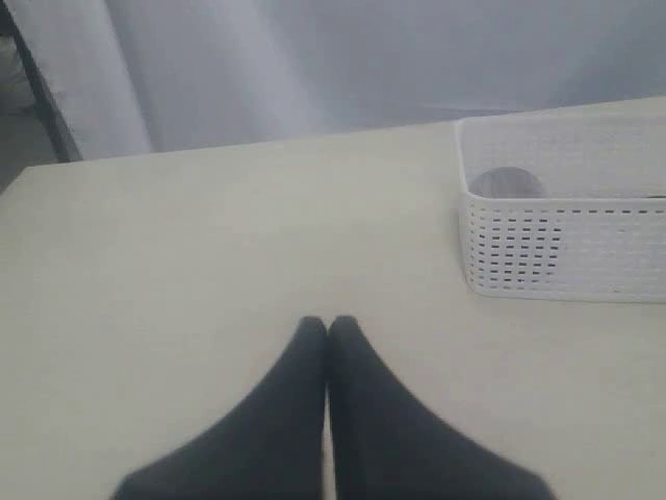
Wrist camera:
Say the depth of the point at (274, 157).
The depth of the point at (274, 157) is 635 millimetres.
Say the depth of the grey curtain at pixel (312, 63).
The depth of the grey curtain at pixel (312, 63) is 849 millimetres.
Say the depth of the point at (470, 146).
The depth of the point at (470, 146) is 459 millimetres.
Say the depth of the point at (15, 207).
The depth of the point at (15, 207) is 576 millimetres.
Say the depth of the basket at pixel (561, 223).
The depth of the basket at pixel (561, 223) is 348 millimetres.
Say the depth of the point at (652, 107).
The depth of the point at (652, 107) is 681 millimetres.
